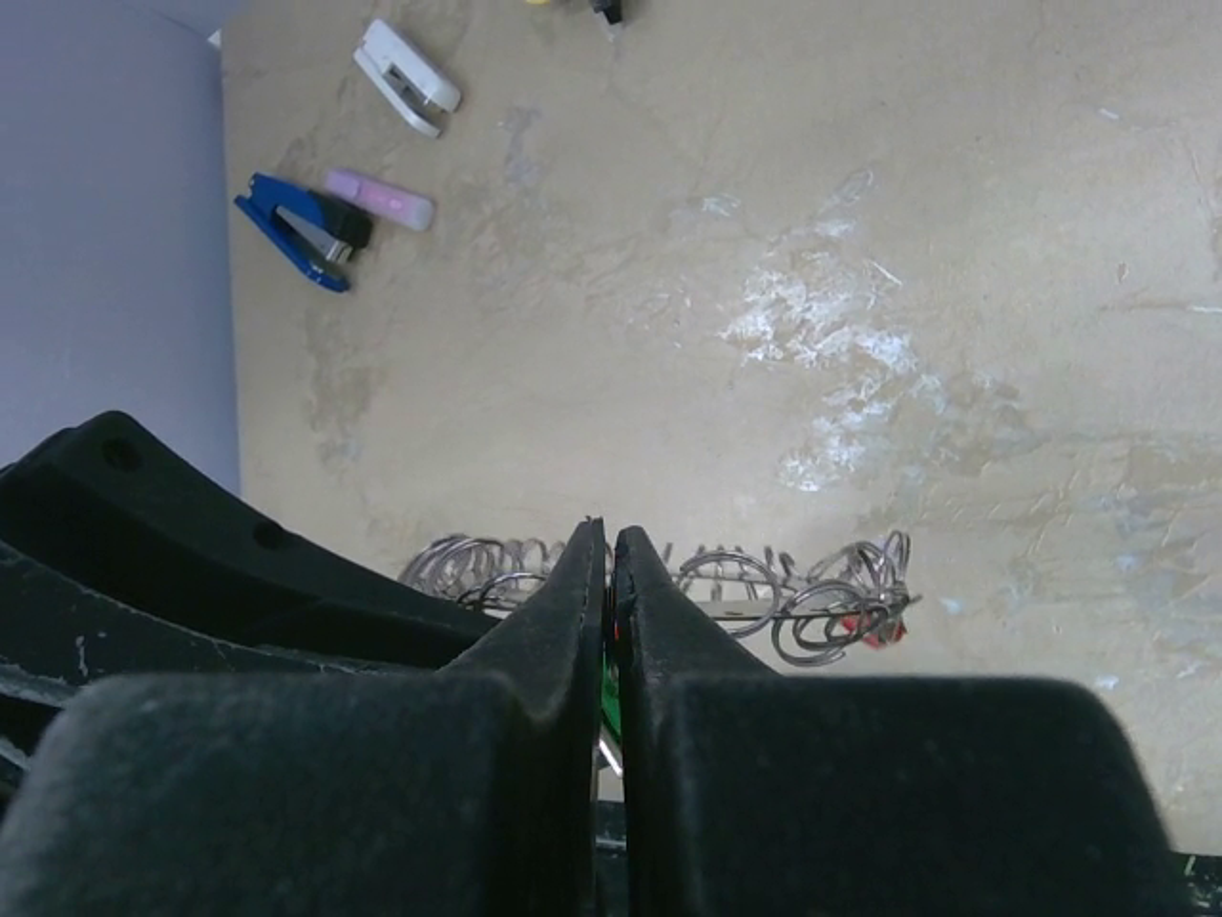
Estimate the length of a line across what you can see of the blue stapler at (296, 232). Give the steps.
True size ≈ 5.5 cm
Edges: (287, 254), (314, 192)
Apparent size = √((314 − 287)² + (254 − 192)²) = 68 px
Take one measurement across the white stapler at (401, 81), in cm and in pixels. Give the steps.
True size ≈ 4.1 cm
Edges: (386, 98), (424, 58)
Apparent size = √((424 − 386)² + (98 − 58)²) = 55 px
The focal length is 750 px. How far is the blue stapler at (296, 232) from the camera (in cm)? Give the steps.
Distance from the camera = focal length × true size / apparent size = 750 × 5.5 / 68 = 60.7 cm
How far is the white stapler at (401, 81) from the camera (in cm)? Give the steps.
Distance from the camera = focal length × true size / apparent size = 750 × 4.1 / 55 = 55.9 cm
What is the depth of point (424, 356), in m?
0.56
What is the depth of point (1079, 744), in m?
0.03
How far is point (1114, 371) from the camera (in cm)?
33.2
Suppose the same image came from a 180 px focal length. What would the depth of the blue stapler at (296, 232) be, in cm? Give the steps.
Distance from the camera = focal length × true size / apparent size = 180 × 5.5 / 68 = 14.6 cm
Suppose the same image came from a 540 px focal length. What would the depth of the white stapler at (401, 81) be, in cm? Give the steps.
Distance from the camera = focal length × true size / apparent size = 540 × 4.1 / 55 = 40.3 cm
